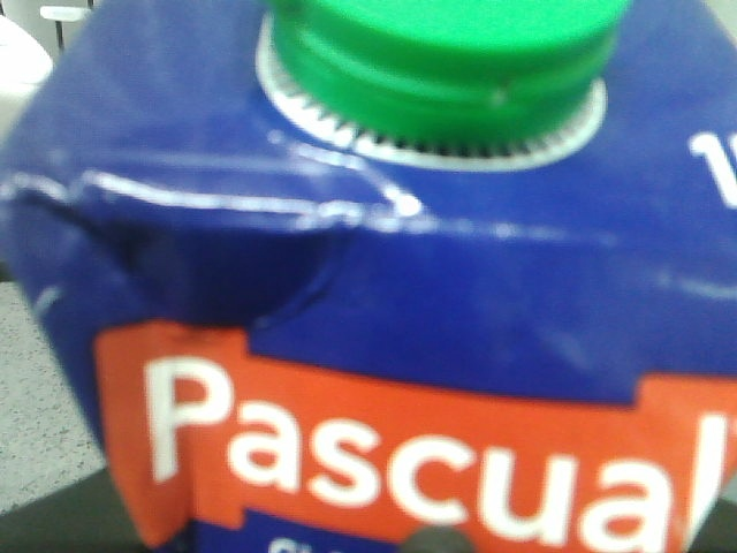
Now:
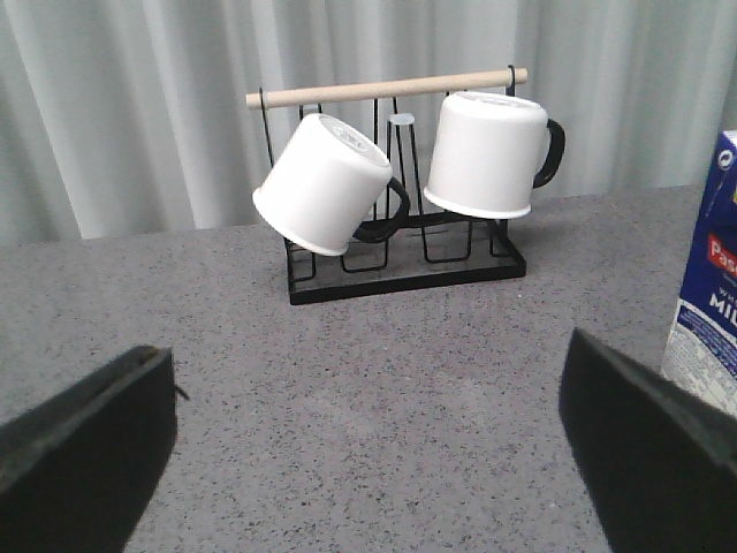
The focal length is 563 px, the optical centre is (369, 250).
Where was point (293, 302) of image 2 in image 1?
out of view
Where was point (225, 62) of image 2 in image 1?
out of view
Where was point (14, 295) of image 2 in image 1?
out of view
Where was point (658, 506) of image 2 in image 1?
on the gripper
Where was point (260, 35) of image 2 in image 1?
out of view
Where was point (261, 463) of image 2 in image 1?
out of view
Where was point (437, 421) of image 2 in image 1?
out of view
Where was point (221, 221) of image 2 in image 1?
out of view
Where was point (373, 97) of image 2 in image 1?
out of view
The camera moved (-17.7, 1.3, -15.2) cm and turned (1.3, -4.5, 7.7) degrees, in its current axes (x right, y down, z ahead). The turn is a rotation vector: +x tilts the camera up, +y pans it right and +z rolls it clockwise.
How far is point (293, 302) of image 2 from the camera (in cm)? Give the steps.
Same point in image 1: out of view, so can't triangulate
Depth by eye ~ 52.7 cm
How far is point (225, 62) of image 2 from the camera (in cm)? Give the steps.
Same point in image 1: out of view, so can't triangulate
Depth by eye ~ 61.7 cm
